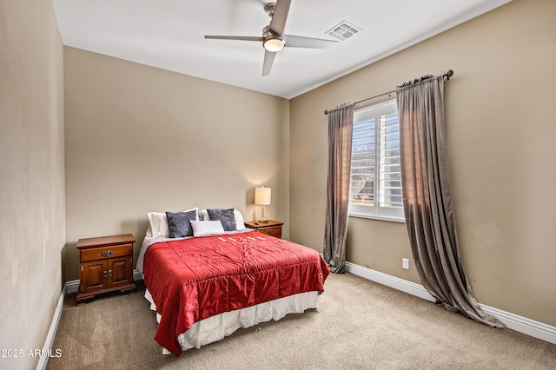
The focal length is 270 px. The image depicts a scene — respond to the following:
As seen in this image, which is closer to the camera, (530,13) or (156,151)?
(530,13)

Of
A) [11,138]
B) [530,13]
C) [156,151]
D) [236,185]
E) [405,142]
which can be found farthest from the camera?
[236,185]

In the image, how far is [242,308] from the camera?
2.47m

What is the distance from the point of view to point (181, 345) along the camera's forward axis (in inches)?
83.2

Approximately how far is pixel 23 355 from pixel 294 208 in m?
4.21

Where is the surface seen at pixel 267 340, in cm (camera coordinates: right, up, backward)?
(-9, -134, -236)

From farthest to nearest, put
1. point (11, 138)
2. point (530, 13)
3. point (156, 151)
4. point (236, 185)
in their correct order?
point (236, 185), point (156, 151), point (530, 13), point (11, 138)

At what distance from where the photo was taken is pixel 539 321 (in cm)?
238

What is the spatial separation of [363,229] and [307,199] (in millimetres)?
1301

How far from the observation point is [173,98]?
4.16m

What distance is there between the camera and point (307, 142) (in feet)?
16.4

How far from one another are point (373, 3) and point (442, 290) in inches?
119

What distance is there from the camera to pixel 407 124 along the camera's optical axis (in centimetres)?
326

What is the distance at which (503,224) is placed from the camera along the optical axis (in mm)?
2584

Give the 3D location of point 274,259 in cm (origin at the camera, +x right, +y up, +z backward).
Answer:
(-4, -73, -269)

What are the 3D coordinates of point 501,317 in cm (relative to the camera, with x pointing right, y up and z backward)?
(211, -125, -257)

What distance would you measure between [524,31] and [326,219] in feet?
10.2

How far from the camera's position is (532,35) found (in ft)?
7.98

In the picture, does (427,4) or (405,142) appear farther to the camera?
(405,142)

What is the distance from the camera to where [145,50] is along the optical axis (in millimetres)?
3518

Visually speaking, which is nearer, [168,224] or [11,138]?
[11,138]

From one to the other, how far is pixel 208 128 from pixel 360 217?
9.15ft

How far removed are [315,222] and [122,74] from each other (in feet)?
12.2
